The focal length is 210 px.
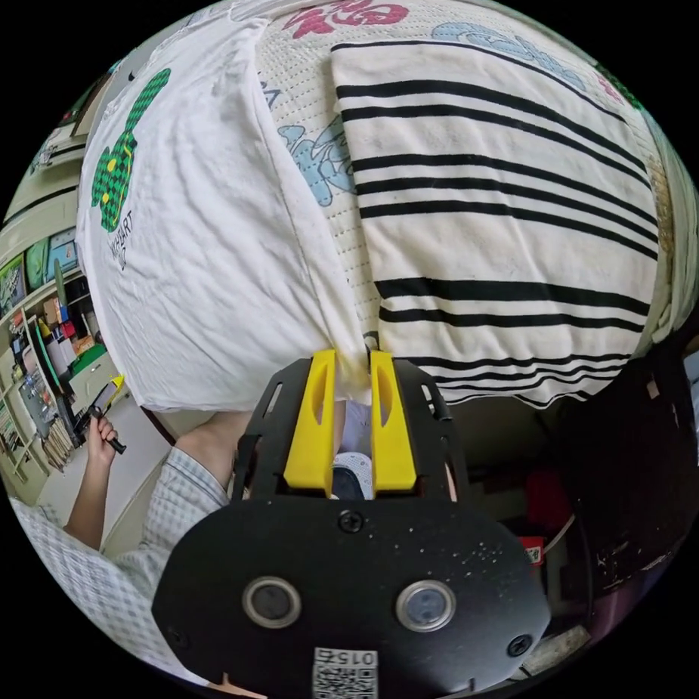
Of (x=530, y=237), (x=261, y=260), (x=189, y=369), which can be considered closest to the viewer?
(x=530, y=237)

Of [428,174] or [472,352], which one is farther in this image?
[472,352]

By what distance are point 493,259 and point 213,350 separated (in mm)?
353

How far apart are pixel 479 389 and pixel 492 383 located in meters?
0.017

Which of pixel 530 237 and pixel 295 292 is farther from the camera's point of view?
pixel 295 292

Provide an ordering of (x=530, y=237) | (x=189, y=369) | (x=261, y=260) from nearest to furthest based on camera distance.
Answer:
(x=530, y=237) → (x=261, y=260) → (x=189, y=369)

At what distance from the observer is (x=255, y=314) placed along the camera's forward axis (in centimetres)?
24.0

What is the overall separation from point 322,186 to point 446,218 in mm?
111

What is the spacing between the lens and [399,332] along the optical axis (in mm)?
201

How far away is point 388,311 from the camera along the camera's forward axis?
0.633ft

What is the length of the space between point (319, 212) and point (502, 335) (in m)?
0.202

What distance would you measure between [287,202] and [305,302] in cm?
10.2

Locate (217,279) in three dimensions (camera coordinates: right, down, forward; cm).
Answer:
(-16.0, -8.5, 22.3)

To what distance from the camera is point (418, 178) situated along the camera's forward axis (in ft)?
0.445

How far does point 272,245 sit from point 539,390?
36.3 centimetres

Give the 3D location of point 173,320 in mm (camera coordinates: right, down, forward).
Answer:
(-273, -47, 263)

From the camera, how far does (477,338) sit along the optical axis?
179mm

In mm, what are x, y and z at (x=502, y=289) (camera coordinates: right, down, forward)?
(134, -54, 155)

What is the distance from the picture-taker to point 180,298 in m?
0.241

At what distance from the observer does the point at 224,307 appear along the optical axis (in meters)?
0.239

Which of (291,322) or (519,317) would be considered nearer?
(519,317)

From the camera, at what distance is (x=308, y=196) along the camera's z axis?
0.158 m

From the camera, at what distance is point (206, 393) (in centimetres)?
34.4
